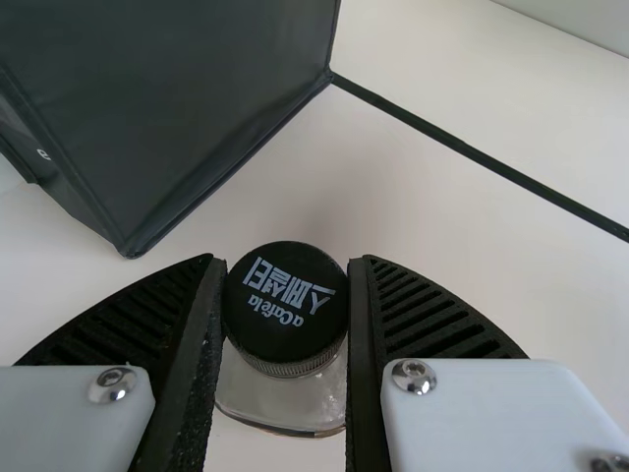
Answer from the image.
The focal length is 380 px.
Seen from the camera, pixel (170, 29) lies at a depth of 0.216 m.
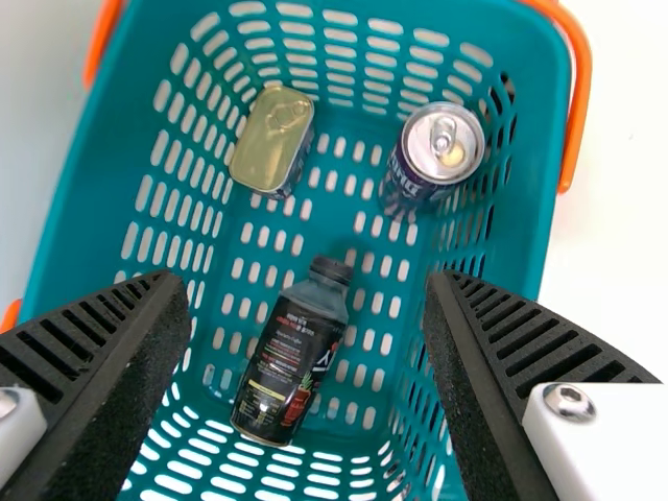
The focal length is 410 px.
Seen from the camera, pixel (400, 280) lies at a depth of 0.406 m.
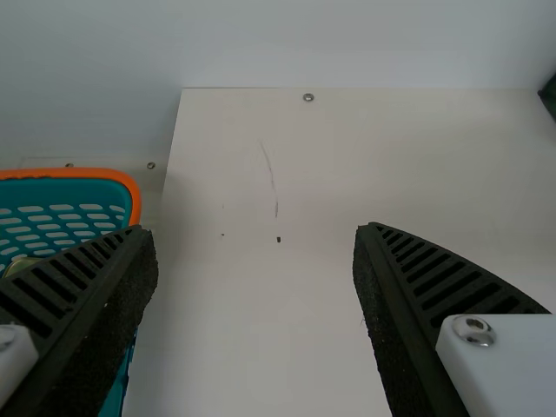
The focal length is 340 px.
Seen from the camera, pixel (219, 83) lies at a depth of 0.451 m.
